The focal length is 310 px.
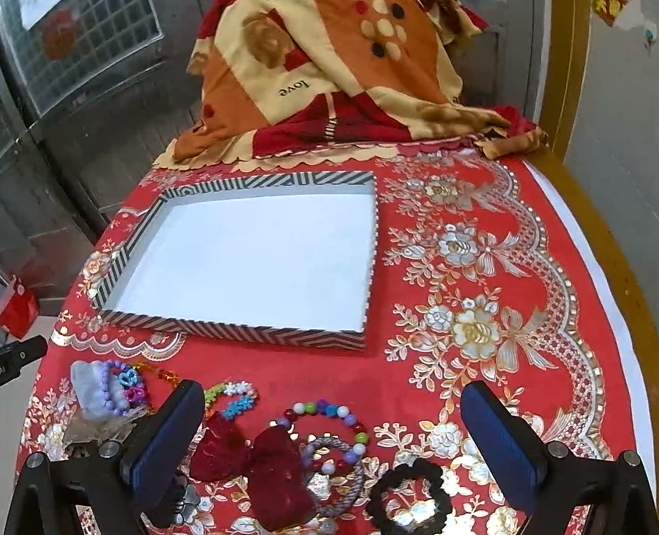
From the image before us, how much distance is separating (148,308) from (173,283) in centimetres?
4.5

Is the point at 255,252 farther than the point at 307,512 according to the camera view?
Yes

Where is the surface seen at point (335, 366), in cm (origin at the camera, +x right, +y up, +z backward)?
(0.5, -8.5, -25.5)

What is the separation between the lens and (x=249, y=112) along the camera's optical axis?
537mm

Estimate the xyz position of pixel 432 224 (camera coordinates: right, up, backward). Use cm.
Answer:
(12.3, 5.3, -35.3)

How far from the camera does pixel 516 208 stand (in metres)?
0.357

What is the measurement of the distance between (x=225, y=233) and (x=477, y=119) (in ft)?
1.504

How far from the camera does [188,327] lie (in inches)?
10.70

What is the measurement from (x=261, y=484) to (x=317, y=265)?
0.726ft

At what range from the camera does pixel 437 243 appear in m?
0.333

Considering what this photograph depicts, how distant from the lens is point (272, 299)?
1.009 ft

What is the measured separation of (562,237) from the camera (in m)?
0.315

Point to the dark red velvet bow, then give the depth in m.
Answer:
(270, 465), 0.183 m

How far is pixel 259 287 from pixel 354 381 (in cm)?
14.3

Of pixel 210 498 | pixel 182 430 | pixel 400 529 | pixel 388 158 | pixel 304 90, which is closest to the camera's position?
pixel 182 430

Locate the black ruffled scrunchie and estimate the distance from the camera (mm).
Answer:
(412, 503), 171 mm

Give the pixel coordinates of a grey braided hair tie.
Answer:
(350, 480)

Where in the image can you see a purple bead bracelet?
(117, 394)

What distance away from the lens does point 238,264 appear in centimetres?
34.7

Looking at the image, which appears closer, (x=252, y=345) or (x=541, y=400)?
(x=541, y=400)

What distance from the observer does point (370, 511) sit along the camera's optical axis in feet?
0.548

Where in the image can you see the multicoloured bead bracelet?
[329, 421]
